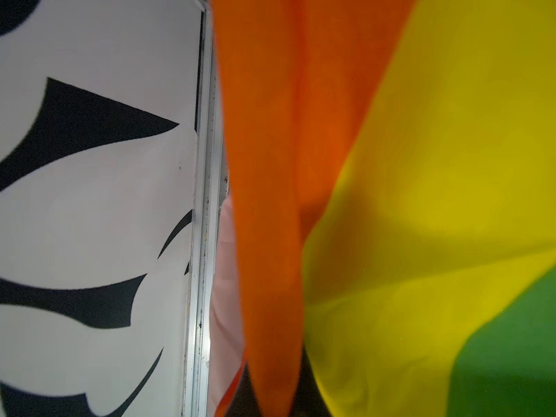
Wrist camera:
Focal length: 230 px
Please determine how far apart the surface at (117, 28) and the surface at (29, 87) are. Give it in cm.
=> Roughly 7.8 cm.
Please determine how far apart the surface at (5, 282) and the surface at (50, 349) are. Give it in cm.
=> Roughly 5.8 cm.
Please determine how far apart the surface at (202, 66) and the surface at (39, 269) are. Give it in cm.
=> Roughly 22.9 cm.
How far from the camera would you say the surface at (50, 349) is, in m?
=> Roughly 0.162 m.
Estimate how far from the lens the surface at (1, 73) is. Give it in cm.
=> Roughly 12.1 cm.
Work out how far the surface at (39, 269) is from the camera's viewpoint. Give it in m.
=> Roughly 0.150 m.
